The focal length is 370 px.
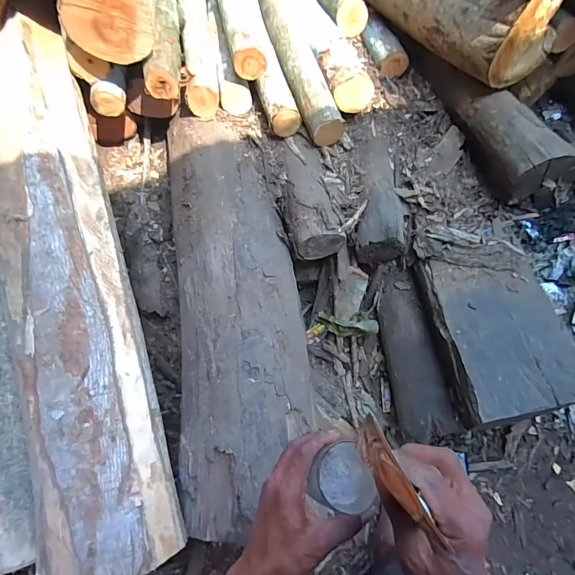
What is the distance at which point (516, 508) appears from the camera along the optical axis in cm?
120.5

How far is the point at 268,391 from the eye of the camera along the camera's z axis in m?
0.838

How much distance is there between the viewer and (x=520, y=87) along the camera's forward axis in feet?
3.980

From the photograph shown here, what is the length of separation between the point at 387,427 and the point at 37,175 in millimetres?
1236

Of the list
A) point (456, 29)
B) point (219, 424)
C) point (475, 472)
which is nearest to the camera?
point (219, 424)

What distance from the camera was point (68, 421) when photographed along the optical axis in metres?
0.725

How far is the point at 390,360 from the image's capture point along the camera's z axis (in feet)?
3.964

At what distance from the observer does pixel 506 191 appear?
1.098 m

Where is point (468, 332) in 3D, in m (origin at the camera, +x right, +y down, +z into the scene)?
(0.502, 0.124, 1.016)

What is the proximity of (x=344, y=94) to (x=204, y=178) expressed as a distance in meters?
0.514

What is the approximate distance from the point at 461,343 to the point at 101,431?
2.962ft

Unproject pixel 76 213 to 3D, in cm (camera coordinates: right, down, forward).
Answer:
(-49.2, -17.2, 85.3)

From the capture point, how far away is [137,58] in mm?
947

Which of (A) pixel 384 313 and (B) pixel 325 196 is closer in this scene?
(B) pixel 325 196

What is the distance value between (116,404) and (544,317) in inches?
45.11

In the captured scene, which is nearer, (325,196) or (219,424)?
(219,424)

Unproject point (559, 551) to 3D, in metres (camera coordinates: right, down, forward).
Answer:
(0.872, 0.846, 1.174)

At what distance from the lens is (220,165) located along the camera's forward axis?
1.085 metres

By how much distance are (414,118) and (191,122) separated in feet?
2.491

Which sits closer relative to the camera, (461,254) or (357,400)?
(461,254)

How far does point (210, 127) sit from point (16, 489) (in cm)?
106.3

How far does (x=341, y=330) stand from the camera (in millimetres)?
1256

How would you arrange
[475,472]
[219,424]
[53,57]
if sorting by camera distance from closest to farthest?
1. [219,424]
2. [53,57]
3. [475,472]
